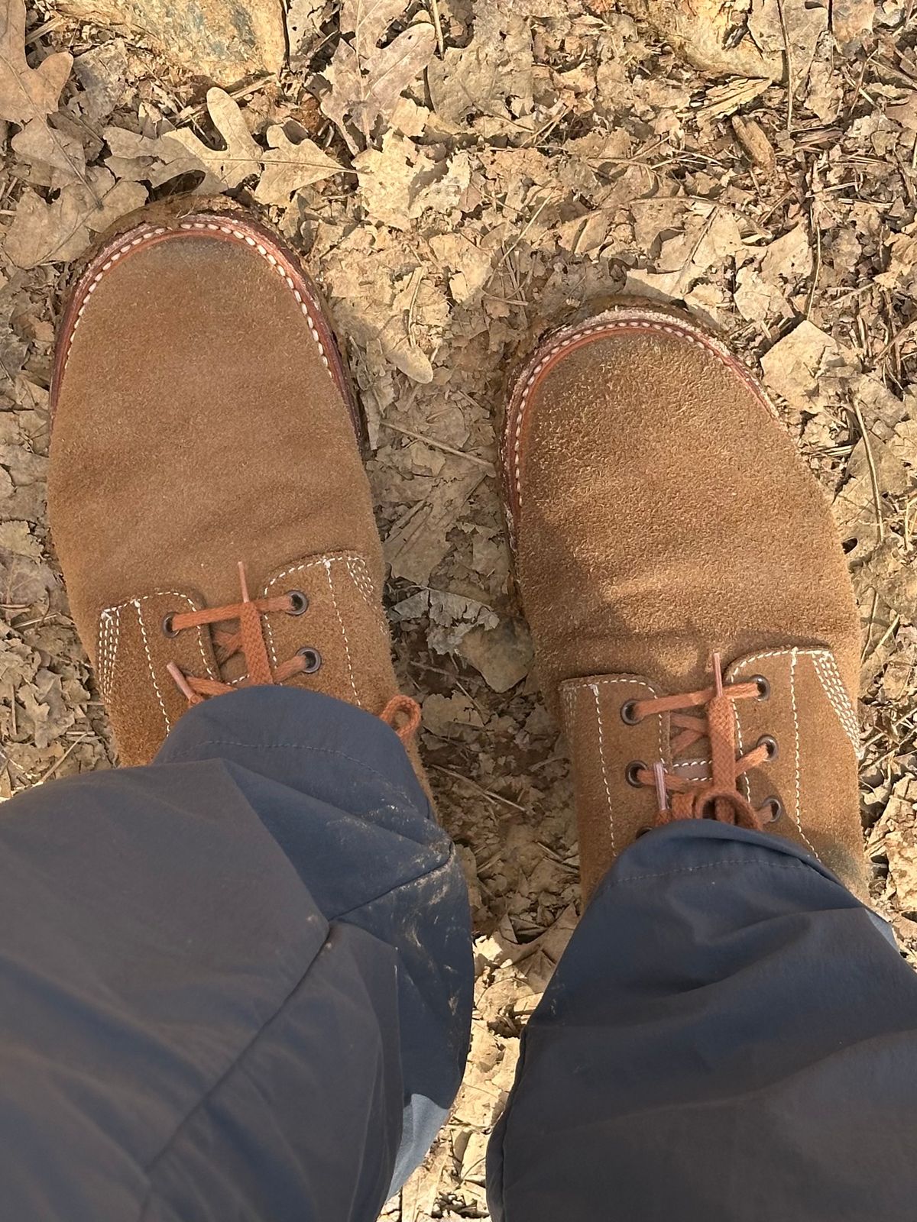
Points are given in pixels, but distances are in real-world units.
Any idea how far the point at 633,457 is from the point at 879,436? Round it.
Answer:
Somewhere around 3 inches.
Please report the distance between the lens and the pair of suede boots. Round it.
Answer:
Depth: 17 inches.
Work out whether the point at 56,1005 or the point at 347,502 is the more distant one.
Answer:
My answer is the point at 347,502.
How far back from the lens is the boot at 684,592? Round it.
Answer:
It's roughly 17 inches from the lens.
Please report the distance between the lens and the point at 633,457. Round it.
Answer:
Somewhere near 17 inches.
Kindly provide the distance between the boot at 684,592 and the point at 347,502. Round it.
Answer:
I get 4 inches.
